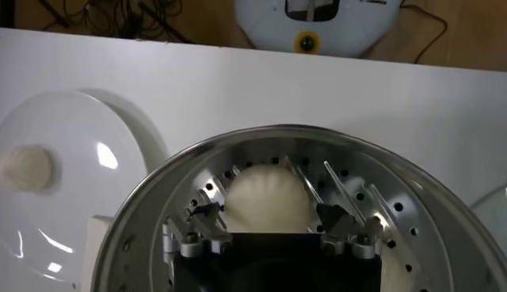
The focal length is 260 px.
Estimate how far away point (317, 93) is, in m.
0.374
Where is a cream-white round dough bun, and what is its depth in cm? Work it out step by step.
Location: (25, 163)
Opposite edges: (26, 145), (26, 191)
Apparent size = 191 − 145 = 46 px
True size ≈ 7.8 cm
Depth = focal length × true size / apparent size = 260 × 7.8 / 46 = 44.1 cm
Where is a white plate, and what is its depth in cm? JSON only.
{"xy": [62, 121], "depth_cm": 43.6}
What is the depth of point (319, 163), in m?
0.234
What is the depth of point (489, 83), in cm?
33.7
